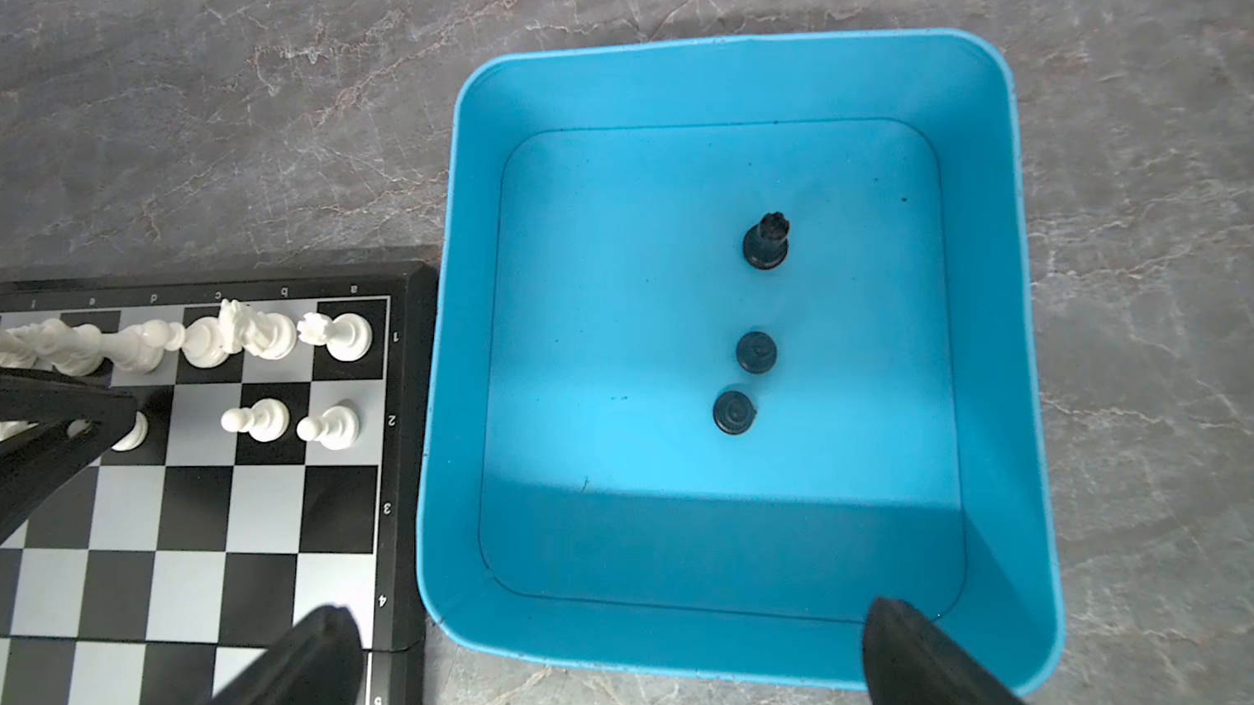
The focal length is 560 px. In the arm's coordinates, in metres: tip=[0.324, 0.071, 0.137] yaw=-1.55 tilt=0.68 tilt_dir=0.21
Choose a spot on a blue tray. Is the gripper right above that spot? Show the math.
Blue tray: at (629, 538)
Where the gripper would land: (651, 518)
Error right in the picture ≈ -0.009 m
Error up in the picture ≈ -0.007 m
Picture right, in the arm's axes = (cos(yaw), sin(yaw)) = (cos(-1.55), sin(-1.55)) = (0.021, -1.000)
Picture up, in the arm's axes = (-sin(yaw), cos(yaw)) = (1.000, 0.021)
Move = error right × picture right + error up × picture up = -0.009 × (0.021, -1.000) + (-0.007) × (1.000, 0.021) = (-0.007, 0.009) m
New position = tip + move = (0.324, 0.071) + (-0.007, 0.009) = (0.317, 0.080) m
Distance to move = √((-0.007)² + 0.009²) = 0.011 m
Lined up (within 0.02 m)? 0.011 < 0.02, so yes
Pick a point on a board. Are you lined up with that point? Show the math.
Board: at (210, 531)
Where the gripper would land: (651, 518)
Error right in the picture ≈ -0.176 m
Error up in the picture ≈ -0.004 m
Picture right, in the arm's axes = (cos(yaw), sin(yaw)) = (cos(-1.55), sin(-1.55)) = (0.021, -1.000)
Picture up, in the arm's axes = (-sin(yaw), cos(yaw)) = (1.000, 0.021)
Move = error right × picture right + error up × picture up = -0.176 × (0.021, -1.000) + (-0.004) × (1.000, 0.021) = (-0.008, 0.176) m
New position = tip + move = (0.324, 0.071) + (-0.008, 0.176) = (0.316, 0.247) m
Distance to move = √((-0.008)² + 0.176²) = 0.176 m
Lined up (within 0.02 m)? 0.176 ≥ 0.02, so no
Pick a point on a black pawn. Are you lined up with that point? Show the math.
Black pawn: at (767, 235)
Where the gripper would land: (651, 518)
Error right in the picture ≈ 0.046 m
Error up in the picture ≈ 0.095 m
Picture right, in the arm's axes = (cos(yaw), sin(yaw)) = (cos(-1.55), sin(-1.55)) = (0.021, -1.000)
Picture up, in the arm's axes = (-sin(yaw), cos(yaw)) = (1.000, 0.021)
Move = error right × picture right + error up × picture up = 0.046 × (0.021, -1.000) + 0.095 × (1.000, 0.021) = (0.096, -0.044) m
New position = tip + move = (0.324, 0.071) + (0.096, -0.044) = (0.420, 0.027) m
Distance to move = √(0.096² + (-0.044)²) = 0.106 m
Lined up (within 0.02 m)? 0.106 ≥ 0.02, so no
